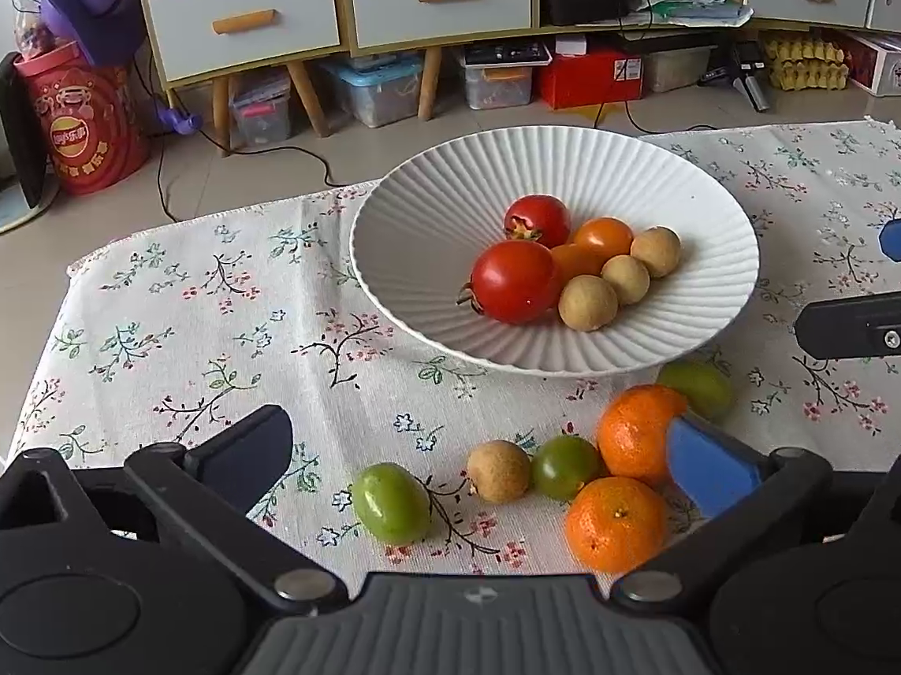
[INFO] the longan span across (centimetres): 2.5
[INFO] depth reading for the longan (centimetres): 21.2
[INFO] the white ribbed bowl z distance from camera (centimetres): 32.4
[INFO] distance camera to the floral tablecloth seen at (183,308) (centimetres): 31.6
